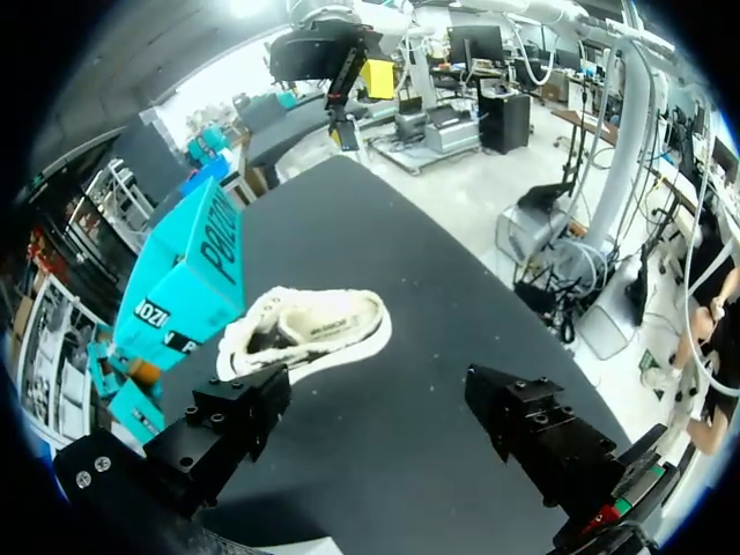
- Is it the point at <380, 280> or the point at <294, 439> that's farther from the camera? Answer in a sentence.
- When the point at <380, 280> and the point at <294, 439> are compared by camera distance, the farther is the point at <380, 280>.
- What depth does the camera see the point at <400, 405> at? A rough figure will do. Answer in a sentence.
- The point at <400, 405> has a depth from the camera of 10 in.
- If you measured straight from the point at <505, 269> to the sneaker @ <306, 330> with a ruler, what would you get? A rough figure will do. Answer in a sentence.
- The direct distance between the point at <505, 269> and the sneaker @ <306, 330> works out to 40 in.
